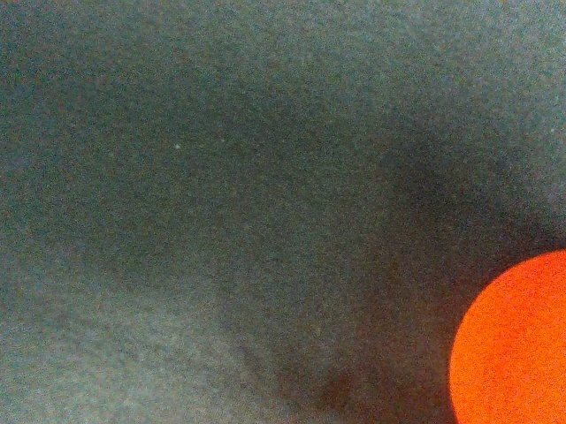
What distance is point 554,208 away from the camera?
13.1 cm

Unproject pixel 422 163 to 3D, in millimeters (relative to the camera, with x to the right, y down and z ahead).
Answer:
(34, -12, 131)

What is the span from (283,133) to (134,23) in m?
0.045

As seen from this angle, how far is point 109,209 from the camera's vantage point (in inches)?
5.22

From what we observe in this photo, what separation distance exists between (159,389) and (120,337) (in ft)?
0.052

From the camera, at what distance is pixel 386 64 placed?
131 mm

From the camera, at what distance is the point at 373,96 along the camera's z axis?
131 millimetres

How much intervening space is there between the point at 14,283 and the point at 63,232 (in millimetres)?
17

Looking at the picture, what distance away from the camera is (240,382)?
0.434 feet

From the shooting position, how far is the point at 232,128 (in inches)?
5.20

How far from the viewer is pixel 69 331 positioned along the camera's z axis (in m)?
0.133

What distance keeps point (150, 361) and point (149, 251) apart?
0.027 meters

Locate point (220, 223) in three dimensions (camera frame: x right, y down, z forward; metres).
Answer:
(-0.016, 0.003, 0.132)

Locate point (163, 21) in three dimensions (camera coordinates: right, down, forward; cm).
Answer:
(-3.0, -4.7, 13.2)

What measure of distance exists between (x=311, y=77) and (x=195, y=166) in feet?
0.118

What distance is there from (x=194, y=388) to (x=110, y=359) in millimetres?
22

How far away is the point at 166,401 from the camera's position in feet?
0.435

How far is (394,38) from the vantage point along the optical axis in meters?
0.131
